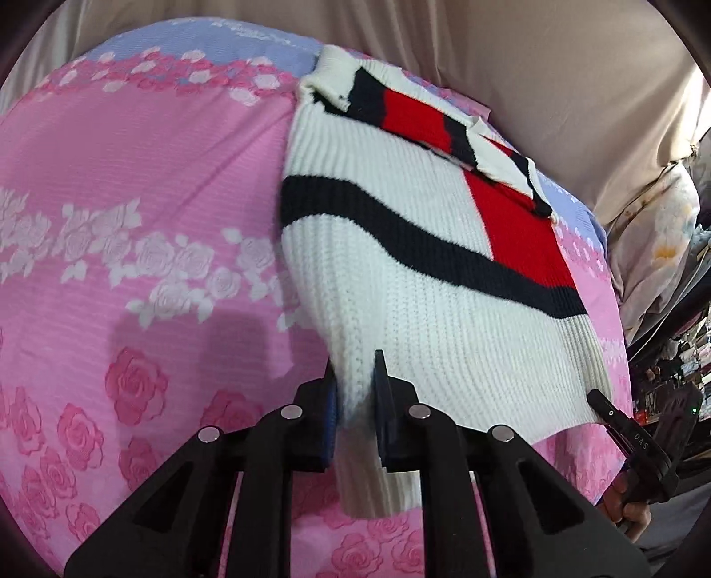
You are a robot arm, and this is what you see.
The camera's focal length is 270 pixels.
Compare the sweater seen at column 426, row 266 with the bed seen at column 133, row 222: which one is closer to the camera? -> the bed
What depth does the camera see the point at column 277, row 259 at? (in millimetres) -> 161 mm
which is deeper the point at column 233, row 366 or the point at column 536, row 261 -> the point at column 536, row 261
